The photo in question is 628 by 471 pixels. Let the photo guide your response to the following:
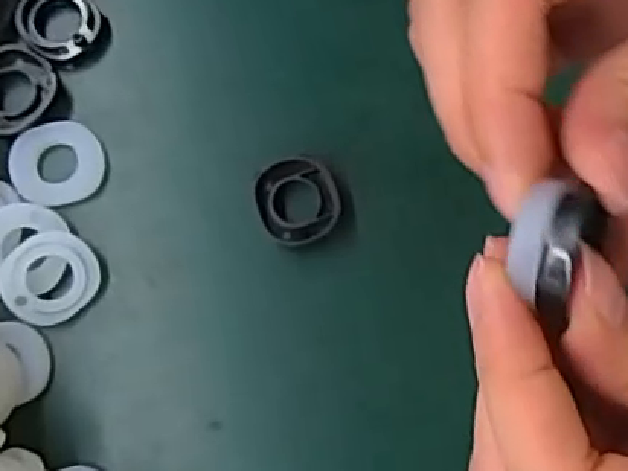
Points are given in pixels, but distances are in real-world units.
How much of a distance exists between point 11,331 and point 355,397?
0.10 meters

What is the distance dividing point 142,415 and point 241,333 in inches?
1.45

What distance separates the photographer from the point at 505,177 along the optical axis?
0.15 m

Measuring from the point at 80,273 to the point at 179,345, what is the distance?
35 mm

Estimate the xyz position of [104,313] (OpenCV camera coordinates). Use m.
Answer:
(-0.062, 0.023, 0.261)

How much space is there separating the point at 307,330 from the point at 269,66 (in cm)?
8.3

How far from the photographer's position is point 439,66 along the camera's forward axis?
0.528 feet

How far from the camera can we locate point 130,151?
270 mm

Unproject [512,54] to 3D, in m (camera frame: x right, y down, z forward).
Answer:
(0.034, -0.031, 0.145)

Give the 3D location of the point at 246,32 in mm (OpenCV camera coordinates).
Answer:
(-21, -64, 277)

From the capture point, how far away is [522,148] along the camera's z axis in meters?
0.14

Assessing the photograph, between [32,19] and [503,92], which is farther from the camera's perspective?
[32,19]

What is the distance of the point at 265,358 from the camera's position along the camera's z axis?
0.850ft

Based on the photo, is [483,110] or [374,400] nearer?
[483,110]

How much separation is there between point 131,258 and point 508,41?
0.502 feet

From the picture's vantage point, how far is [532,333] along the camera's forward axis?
0.14 meters

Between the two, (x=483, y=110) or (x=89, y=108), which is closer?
(x=483, y=110)

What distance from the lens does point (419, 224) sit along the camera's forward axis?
0.853ft

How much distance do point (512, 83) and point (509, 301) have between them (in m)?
0.04

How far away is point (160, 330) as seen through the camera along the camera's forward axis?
0.26 meters

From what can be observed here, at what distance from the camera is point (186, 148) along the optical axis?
0.881 feet
